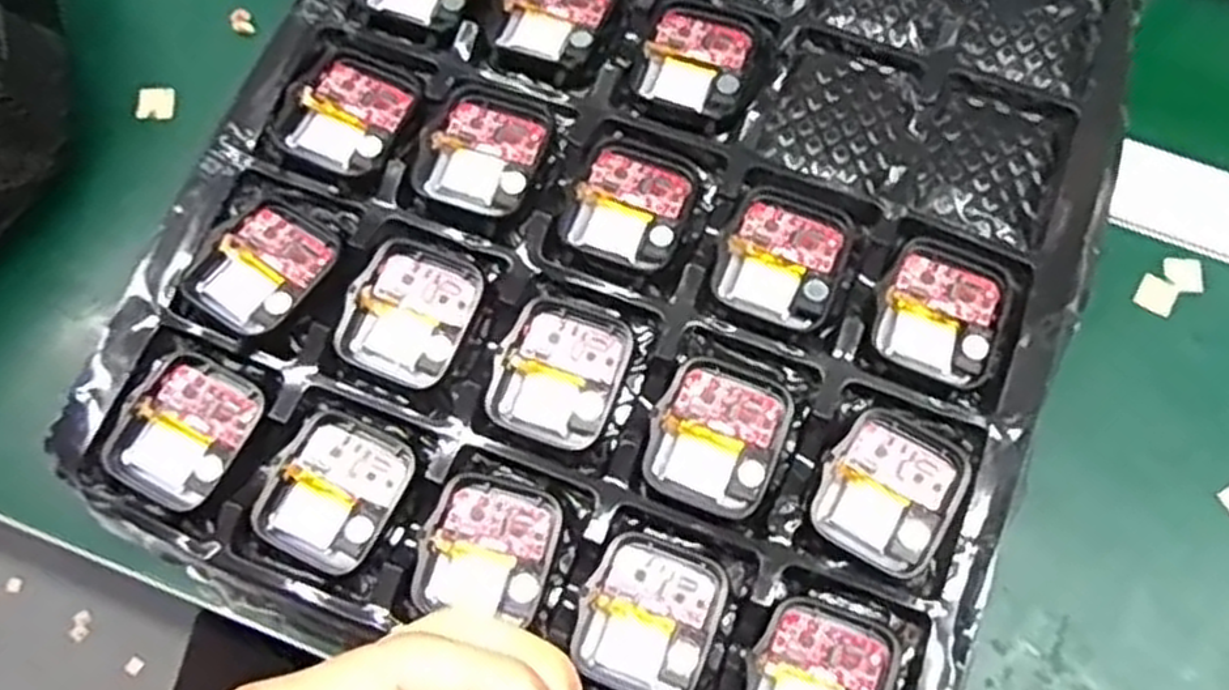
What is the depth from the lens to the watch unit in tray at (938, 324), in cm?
27.7
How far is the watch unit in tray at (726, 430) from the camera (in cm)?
27.2
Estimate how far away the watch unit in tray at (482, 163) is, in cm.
29.4
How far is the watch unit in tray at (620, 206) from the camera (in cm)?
28.9
